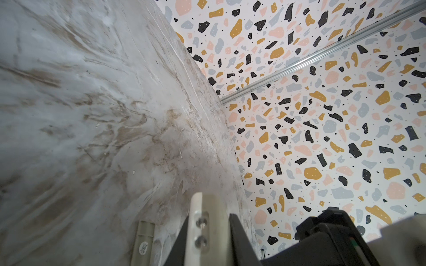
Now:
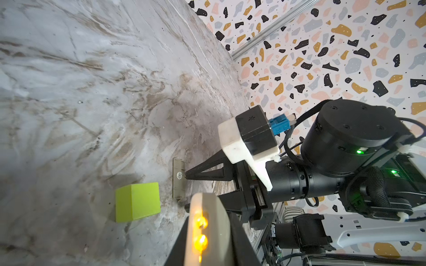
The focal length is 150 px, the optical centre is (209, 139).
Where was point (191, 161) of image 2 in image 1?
[165, 220]
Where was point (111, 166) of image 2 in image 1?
[14, 246]
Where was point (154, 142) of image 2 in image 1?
[113, 195]
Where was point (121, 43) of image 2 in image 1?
[99, 63]
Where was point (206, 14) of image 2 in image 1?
[201, 61]
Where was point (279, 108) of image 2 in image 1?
[264, 156]
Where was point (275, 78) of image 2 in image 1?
[260, 127]
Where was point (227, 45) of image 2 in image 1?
[218, 90]
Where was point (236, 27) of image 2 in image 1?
[228, 77]
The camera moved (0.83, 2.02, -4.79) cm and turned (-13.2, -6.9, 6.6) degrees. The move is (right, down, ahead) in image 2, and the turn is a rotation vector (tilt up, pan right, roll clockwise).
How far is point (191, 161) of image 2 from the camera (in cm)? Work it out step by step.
Same point in image 1: (165, 220)
Lens distortion: small, but non-square pixels can throw off triangulation
Depth by eye ≈ 26.5 cm
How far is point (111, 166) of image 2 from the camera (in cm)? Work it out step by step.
Same point in image 1: (14, 246)
Lens distortion: small, but non-square pixels can throw off triangulation
Depth by eye ≈ 15.7 cm
